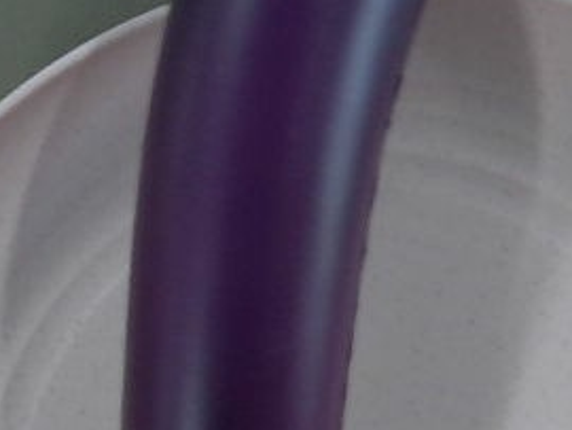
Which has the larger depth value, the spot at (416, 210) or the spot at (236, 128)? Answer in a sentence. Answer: It's the spot at (416, 210).
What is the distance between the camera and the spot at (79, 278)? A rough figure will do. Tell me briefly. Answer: Somewhere near 8 inches.
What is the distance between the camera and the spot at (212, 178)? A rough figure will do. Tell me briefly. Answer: Approximately 6 inches.
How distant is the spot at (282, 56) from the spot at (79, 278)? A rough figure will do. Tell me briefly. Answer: Estimated: 3 inches.
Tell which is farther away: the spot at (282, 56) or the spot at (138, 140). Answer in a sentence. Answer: My answer is the spot at (138, 140).
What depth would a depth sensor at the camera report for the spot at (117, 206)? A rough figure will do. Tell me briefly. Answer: Somewhere near 8 inches.
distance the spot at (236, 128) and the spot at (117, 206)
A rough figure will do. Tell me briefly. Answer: Close to 2 inches.
